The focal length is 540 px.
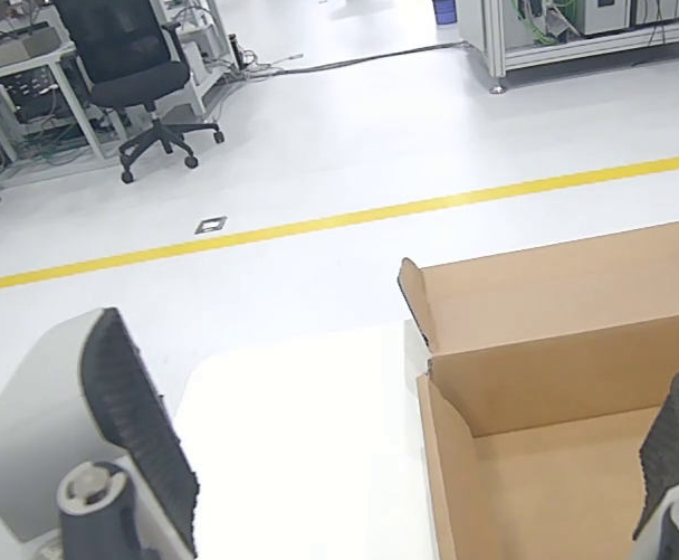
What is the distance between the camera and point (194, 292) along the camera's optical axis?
1968 millimetres

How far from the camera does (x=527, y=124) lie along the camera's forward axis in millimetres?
2480

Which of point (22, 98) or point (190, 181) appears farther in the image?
point (22, 98)

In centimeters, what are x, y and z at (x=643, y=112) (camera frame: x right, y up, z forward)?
(136.4, 76.1, 233.0)

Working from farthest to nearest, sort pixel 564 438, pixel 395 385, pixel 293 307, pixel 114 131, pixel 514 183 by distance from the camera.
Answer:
pixel 114 131 > pixel 514 183 > pixel 293 307 > pixel 395 385 > pixel 564 438

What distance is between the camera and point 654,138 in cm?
212.3

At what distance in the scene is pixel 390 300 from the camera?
1.664 meters

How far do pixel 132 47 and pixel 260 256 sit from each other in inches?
64.86

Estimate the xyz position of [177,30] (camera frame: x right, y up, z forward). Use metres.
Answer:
(-0.910, 1.398, 3.233)

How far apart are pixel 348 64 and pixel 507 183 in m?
2.193

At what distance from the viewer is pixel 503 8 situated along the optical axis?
2.732 metres

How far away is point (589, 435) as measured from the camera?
0.333 metres

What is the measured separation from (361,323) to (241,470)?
3.993ft

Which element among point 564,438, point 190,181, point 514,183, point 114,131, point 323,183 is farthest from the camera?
point 114,131

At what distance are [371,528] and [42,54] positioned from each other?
357.6cm

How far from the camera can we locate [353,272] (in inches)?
72.12

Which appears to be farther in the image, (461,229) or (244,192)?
(244,192)

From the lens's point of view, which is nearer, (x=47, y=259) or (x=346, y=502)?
(x=346, y=502)

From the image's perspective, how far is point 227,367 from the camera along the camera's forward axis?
496mm

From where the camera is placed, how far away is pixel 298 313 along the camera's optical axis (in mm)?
1719

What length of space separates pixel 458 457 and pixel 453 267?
1.021 ft

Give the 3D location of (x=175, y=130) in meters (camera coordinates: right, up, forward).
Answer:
(-0.898, 0.821, 3.140)

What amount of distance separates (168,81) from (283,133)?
0.623m
